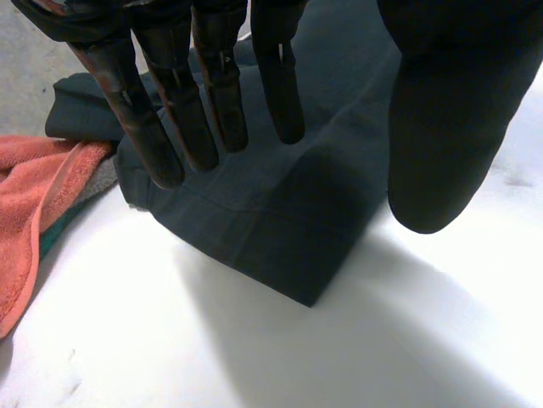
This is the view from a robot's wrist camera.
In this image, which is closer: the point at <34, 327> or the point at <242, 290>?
point at <242, 290>
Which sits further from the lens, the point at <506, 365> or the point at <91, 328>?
point at <91, 328>
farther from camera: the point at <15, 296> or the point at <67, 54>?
point at <67, 54>
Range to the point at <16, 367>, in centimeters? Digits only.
19.3
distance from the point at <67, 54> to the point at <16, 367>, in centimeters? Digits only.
58.1
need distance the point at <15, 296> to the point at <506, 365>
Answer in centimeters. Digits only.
29.3
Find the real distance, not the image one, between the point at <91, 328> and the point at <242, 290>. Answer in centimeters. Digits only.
9.8
